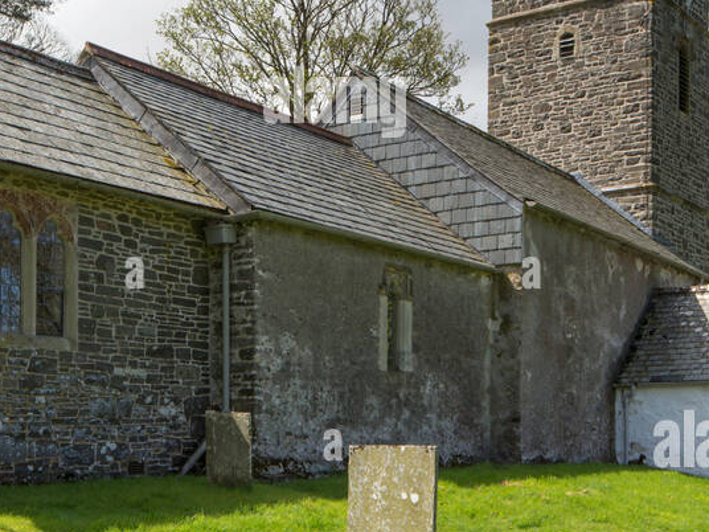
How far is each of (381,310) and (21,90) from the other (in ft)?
22.2

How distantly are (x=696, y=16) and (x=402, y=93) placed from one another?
46.0 ft

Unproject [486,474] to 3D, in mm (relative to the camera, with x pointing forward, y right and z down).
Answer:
(19037, 2125, 3341)

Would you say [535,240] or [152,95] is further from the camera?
[535,240]

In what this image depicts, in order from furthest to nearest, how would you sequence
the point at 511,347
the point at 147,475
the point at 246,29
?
the point at 246,29 > the point at 511,347 > the point at 147,475

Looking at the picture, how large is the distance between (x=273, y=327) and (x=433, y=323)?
4.70 metres

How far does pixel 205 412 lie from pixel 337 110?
11.6 m

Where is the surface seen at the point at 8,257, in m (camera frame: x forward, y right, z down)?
(13.48, -4.06, -0.11)

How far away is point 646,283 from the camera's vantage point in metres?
28.7

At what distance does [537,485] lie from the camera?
705 inches

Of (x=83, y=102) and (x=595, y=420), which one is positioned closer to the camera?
(x=83, y=102)

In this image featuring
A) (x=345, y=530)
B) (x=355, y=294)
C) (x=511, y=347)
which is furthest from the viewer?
(x=511, y=347)

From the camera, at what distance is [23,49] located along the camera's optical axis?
54.8 feet

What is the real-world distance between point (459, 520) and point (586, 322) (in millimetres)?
11416

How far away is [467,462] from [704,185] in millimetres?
17567

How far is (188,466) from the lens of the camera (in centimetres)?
1538

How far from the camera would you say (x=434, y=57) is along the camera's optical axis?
1348 inches

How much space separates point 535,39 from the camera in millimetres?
33572

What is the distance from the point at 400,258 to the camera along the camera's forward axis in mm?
19487

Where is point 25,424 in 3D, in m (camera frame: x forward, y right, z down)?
(13.37, -3.78, 1.80)

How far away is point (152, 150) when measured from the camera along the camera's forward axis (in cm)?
1697

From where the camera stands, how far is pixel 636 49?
31793 millimetres

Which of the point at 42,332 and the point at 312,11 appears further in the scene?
the point at 312,11
